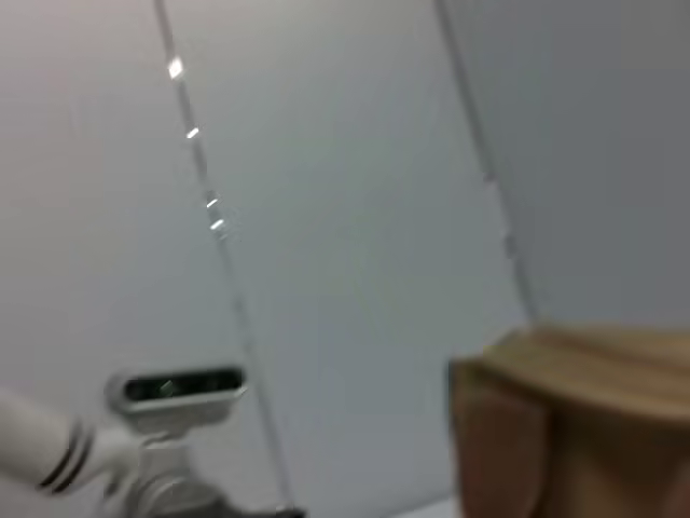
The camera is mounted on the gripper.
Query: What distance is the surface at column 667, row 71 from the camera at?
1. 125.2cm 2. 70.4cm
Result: 2
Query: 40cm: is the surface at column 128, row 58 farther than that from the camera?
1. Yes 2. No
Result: 1
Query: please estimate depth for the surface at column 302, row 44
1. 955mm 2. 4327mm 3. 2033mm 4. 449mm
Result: 1
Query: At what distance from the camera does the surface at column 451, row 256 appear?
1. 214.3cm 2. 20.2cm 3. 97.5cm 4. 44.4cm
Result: 3
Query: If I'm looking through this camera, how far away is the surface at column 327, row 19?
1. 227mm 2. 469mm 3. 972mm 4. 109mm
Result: 3
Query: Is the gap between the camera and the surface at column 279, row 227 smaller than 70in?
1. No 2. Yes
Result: 2
